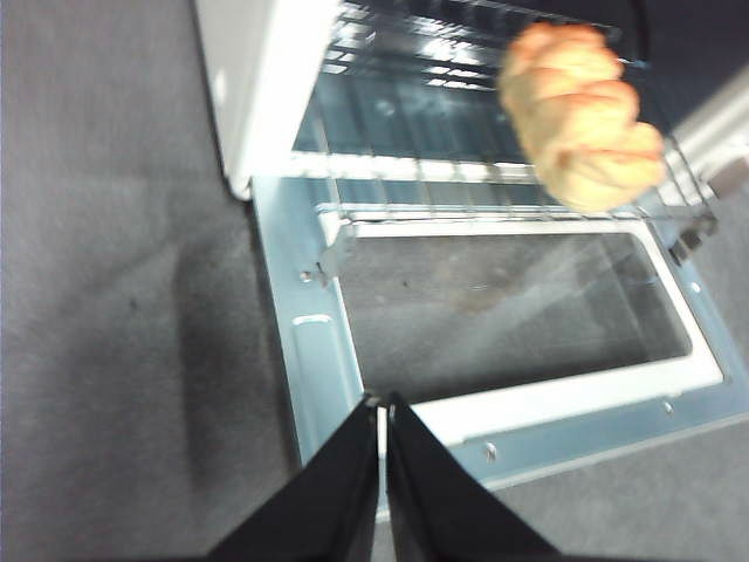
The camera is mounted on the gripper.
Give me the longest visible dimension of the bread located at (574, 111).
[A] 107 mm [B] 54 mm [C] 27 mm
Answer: A
